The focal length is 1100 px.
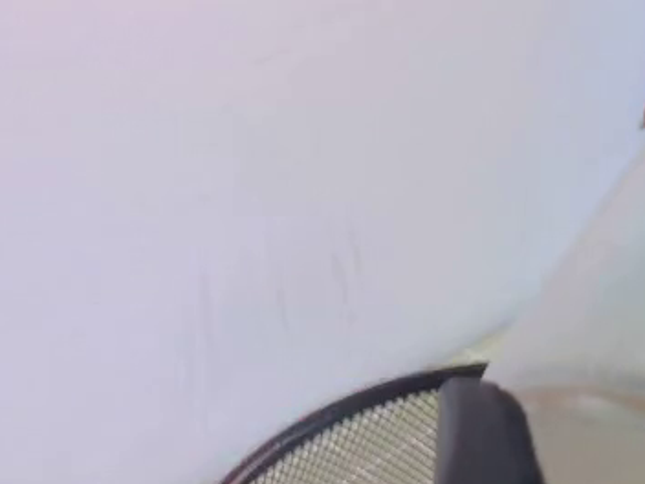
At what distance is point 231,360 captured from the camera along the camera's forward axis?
73.2 cm

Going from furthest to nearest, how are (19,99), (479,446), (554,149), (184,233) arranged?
(554,149)
(184,233)
(19,99)
(479,446)

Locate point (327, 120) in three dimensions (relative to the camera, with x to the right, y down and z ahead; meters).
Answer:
(0.003, -0.074, 0.672)

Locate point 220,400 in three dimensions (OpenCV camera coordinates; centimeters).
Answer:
(-6.8, 10.7, 74.3)

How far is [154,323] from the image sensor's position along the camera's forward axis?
27.06 inches

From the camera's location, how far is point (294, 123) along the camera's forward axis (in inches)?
26.03

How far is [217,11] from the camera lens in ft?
1.963

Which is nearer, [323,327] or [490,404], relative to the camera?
[490,404]

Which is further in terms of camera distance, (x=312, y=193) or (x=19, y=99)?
(x=312, y=193)

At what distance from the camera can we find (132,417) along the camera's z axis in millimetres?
712

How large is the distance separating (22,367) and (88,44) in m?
0.201

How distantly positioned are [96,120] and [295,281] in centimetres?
18.9

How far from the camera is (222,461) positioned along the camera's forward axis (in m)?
0.767

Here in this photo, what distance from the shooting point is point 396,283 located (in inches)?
30.49

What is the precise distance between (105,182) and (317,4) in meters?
0.157

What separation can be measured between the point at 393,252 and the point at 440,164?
69mm

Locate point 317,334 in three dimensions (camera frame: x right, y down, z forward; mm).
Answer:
(-3, 64, 761)

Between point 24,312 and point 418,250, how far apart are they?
0.902 ft

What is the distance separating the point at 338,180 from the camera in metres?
0.701

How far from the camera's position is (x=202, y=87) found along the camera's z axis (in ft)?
2.028

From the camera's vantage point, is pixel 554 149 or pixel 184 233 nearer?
pixel 184 233

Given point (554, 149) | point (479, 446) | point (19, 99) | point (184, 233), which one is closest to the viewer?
point (479, 446)

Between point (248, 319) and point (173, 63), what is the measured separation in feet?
0.637
